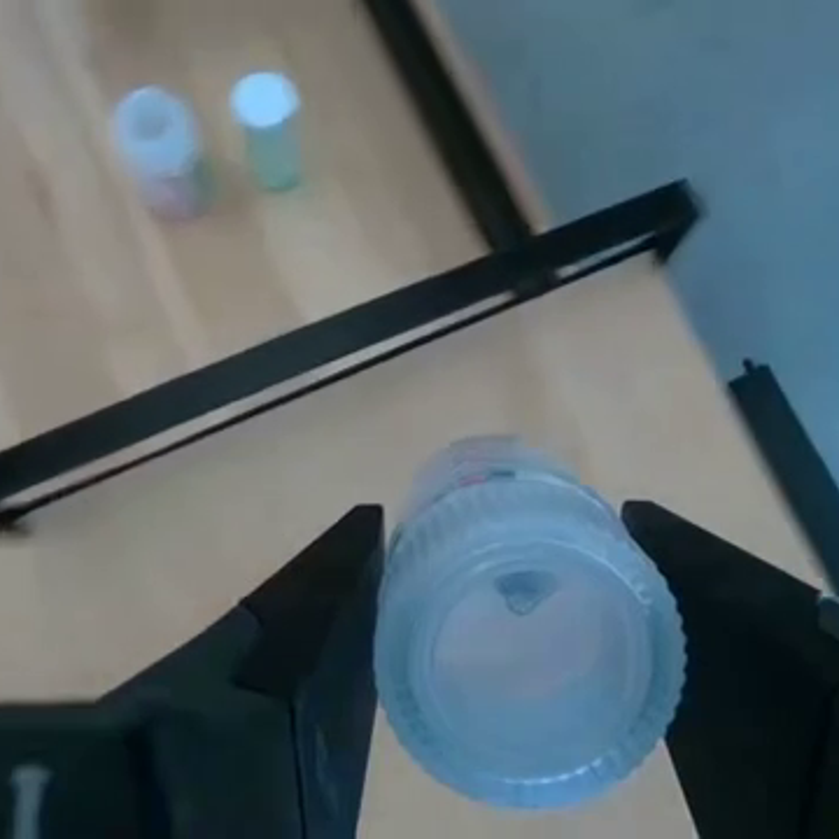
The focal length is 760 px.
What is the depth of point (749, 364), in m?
0.764
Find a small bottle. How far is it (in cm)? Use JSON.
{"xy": [525, 630], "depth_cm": 7.8}
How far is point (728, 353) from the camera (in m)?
1.297
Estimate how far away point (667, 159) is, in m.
1.373
